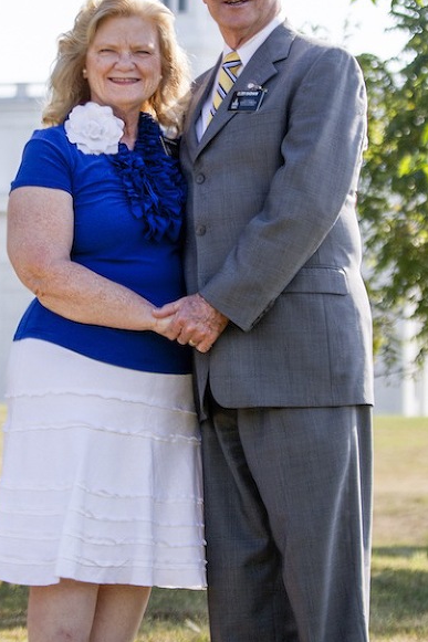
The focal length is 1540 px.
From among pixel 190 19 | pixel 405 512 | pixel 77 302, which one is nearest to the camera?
pixel 77 302

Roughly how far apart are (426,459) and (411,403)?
1481 inches

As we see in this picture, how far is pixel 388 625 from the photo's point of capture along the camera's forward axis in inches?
332

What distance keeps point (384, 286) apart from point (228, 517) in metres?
9.94

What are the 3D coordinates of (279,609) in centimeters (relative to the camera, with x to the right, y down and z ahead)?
(19, 87, 470)

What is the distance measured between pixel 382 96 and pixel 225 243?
383 inches

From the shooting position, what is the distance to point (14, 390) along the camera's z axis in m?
4.53

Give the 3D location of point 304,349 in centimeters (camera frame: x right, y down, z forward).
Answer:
(26, 8, 442)

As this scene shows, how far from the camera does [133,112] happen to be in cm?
470

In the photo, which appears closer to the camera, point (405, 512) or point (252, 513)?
point (252, 513)

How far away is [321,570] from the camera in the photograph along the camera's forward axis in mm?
4428

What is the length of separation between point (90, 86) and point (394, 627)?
4.53 metres

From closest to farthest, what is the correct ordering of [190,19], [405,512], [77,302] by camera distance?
[77,302]
[405,512]
[190,19]

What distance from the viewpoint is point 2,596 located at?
34.4 ft

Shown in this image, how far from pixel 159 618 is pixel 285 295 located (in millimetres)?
4874

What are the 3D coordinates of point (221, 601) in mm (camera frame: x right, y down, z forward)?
(22, 837, 4660)

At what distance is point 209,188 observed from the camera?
4554 millimetres

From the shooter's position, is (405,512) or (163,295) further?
(405,512)

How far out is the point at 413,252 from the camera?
1360 cm

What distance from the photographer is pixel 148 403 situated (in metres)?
4.50

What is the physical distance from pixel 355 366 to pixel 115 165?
3.02ft

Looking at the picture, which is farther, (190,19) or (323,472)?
(190,19)

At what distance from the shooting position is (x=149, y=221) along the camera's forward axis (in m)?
4.54
